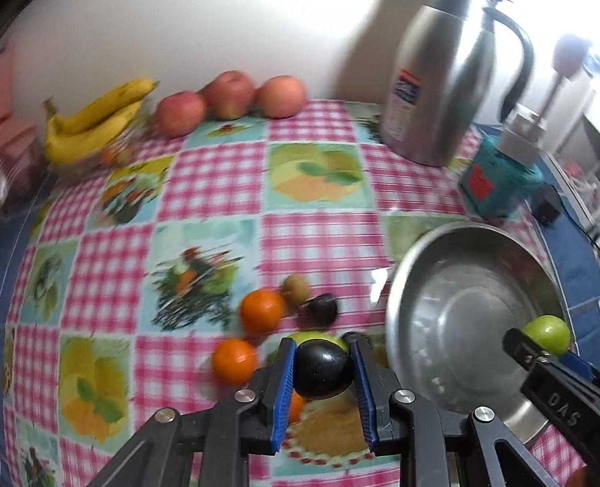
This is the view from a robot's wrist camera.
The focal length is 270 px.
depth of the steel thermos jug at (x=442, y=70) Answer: 0.225 meters.
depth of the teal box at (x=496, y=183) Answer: 0.244 meters.
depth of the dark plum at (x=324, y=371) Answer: 0.099 meters.
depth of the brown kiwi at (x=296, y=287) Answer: 0.212 meters.
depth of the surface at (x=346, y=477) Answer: 0.147 meters.
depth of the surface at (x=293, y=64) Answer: 0.363 meters.
